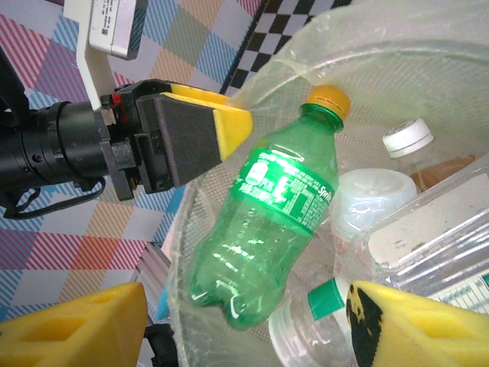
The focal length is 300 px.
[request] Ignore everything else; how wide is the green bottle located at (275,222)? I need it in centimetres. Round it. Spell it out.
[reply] Six centimetres
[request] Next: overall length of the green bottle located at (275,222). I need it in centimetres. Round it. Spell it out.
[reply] Fifteen centimetres
